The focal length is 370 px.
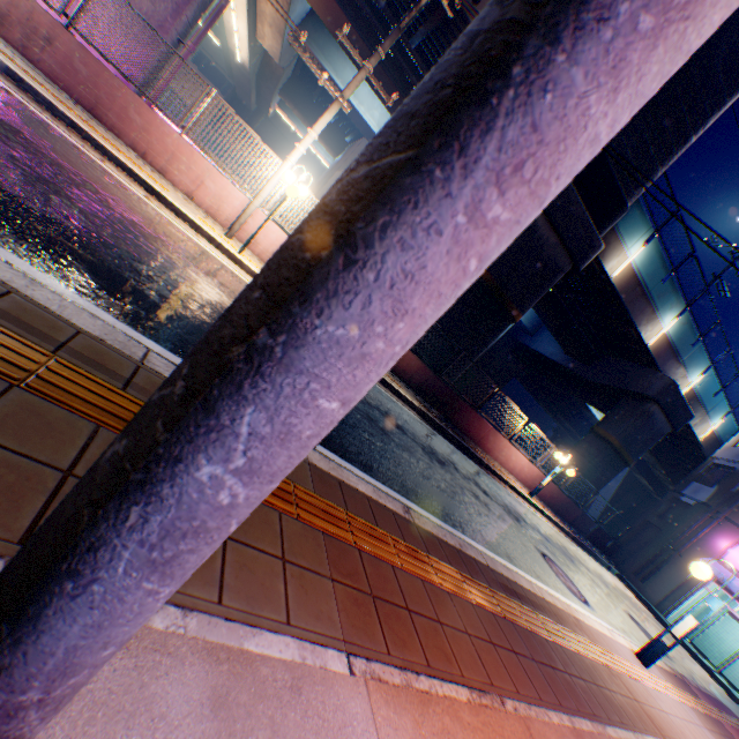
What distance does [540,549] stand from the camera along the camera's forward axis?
898 centimetres

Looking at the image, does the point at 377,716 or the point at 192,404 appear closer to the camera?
the point at 192,404

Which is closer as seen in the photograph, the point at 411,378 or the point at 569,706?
the point at 569,706

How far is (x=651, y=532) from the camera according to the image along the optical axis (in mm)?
21594

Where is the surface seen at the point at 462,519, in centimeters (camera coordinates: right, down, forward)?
(147, 237, 586)

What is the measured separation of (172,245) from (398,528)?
533cm

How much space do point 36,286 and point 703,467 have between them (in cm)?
3062

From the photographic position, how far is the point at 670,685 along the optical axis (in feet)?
21.7

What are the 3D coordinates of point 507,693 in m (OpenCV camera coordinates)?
(0.92, 2.17, 2.48)

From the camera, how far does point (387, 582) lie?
8.02 feet

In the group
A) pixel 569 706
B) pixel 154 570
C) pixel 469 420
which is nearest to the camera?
pixel 154 570

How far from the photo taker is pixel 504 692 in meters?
2.46

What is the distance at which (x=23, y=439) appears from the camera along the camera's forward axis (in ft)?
4.53

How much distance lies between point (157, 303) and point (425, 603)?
3598mm

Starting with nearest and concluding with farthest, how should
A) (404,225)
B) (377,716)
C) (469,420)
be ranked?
(404,225) → (377,716) → (469,420)

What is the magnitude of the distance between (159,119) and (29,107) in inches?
117

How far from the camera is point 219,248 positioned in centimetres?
795

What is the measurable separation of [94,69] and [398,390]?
998 centimetres

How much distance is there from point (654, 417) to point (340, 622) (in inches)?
961

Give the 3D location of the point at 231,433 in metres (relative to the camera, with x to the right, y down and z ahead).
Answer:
(-0.15, 0.07, 0.41)

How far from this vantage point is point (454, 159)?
1.17ft

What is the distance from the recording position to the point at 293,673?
1453 mm

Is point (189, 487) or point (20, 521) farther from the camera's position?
point (20, 521)
